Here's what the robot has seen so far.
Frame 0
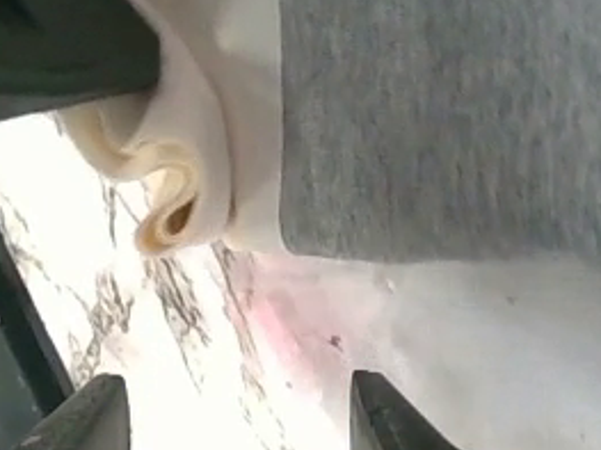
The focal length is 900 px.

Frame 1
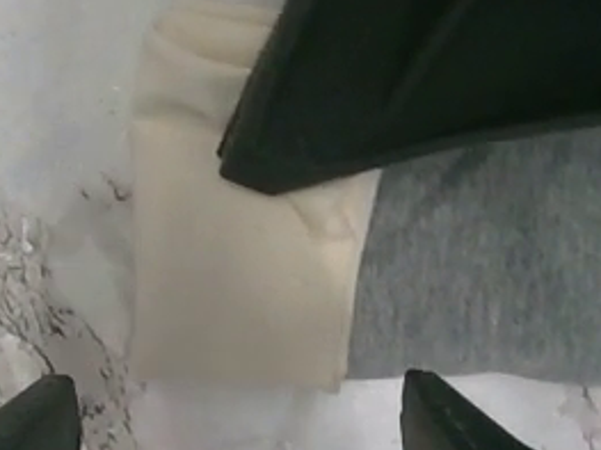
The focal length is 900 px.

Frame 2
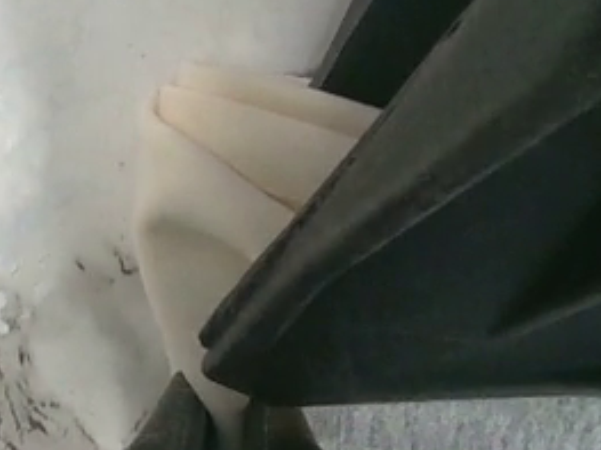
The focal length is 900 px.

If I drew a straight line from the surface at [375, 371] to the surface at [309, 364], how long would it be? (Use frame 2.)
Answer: around 0.009 metres
